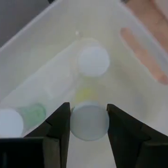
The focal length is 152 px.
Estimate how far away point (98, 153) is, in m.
0.182
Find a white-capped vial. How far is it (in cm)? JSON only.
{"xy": [89, 122], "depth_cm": 9.6}
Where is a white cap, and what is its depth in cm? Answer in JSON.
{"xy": [93, 61], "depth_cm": 12.2}
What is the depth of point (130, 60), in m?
0.181
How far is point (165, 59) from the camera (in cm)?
10.2
